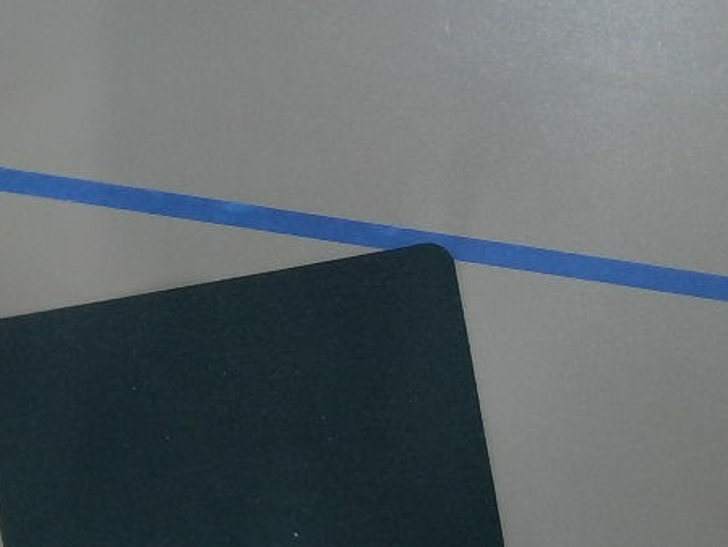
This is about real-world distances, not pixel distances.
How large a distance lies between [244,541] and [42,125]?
0.640 feet

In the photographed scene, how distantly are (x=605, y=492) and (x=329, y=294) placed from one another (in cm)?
13.9

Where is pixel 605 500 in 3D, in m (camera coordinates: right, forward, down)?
(0.099, 0.303, 0.093)

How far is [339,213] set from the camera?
12.30 inches

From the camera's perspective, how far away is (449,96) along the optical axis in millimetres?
310

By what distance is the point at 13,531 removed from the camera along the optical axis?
0.32m

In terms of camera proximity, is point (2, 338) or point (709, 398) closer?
point (709, 398)

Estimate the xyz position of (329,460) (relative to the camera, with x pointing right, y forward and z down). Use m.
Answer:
(-0.014, 0.310, 0.078)

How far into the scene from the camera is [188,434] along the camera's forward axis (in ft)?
1.03

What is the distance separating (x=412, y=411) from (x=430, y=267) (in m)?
0.06

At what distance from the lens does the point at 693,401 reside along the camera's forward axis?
30.1 cm

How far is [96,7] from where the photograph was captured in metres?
0.32

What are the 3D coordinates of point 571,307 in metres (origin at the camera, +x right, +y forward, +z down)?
(0.085, 0.305, 0.014)

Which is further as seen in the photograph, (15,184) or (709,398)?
(15,184)

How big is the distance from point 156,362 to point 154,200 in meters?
0.07

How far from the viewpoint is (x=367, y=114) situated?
31.2 cm

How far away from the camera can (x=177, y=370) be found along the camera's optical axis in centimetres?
31.6

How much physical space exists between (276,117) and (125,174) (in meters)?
0.07

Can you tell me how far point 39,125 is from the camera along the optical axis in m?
0.32

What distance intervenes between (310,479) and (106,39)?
0.20 meters
